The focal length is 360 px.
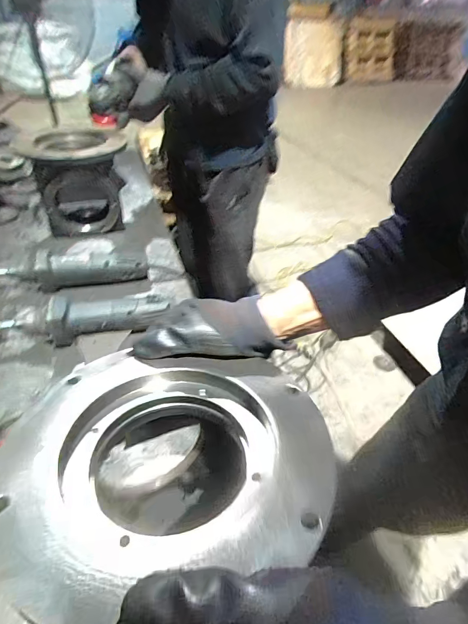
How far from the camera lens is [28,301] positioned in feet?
2.167

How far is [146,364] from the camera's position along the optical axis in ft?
1.097

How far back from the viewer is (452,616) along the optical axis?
16.0 cm

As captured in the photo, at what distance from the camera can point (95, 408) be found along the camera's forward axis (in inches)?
11.85

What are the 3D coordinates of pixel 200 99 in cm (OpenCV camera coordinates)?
(-7.3, -46.3, 78.9)

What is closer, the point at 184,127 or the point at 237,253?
the point at 184,127

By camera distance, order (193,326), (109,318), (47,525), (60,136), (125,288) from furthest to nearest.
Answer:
1. (60,136)
2. (125,288)
3. (109,318)
4. (193,326)
5. (47,525)

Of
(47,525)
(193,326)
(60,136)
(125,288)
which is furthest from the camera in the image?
(60,136)

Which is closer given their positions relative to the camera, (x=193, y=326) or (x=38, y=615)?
(x=38, y=615)

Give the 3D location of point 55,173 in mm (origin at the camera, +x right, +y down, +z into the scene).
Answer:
(-358, -277, 727)

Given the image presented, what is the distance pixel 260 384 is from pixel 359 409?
1.193m

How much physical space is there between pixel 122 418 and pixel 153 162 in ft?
6.321

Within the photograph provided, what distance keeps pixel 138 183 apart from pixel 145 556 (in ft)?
3.257

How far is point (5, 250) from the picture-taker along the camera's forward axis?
2.591ft

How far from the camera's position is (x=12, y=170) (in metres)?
0.999

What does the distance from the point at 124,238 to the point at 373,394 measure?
1.087 m

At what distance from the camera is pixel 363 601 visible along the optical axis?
16.1 cm

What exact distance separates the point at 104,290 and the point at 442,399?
60.9 centimetres

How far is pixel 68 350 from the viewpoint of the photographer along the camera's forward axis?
590 mm

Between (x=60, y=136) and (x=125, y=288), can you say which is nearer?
(x=125, y=288)

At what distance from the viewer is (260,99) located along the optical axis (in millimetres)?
834

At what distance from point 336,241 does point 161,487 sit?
78.65 inches

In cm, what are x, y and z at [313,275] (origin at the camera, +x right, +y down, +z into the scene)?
(7.7, -3.6, 35.1)
